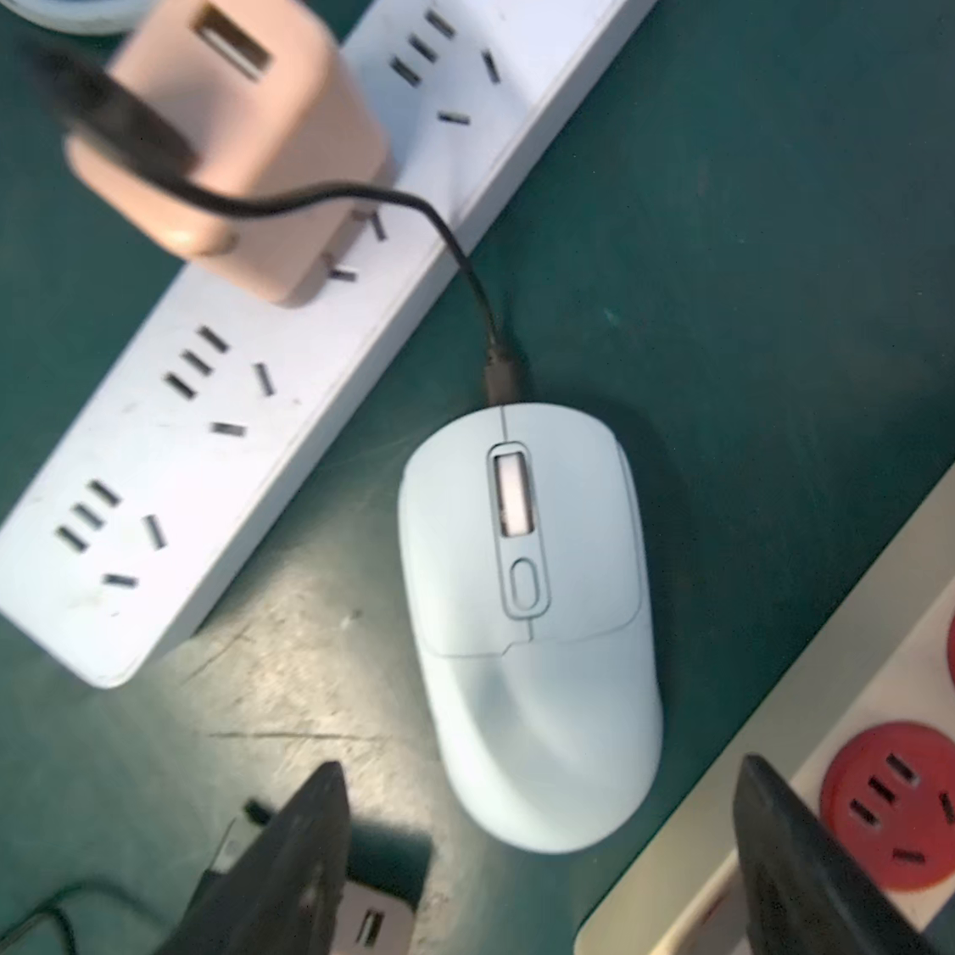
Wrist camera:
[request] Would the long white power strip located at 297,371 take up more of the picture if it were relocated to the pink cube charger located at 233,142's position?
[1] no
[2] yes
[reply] 2
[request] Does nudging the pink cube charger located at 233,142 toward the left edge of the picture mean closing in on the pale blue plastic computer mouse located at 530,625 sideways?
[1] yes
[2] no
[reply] 2
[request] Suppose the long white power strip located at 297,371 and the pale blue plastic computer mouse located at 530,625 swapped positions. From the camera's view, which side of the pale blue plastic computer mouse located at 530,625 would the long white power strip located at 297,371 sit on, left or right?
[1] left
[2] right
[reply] 2
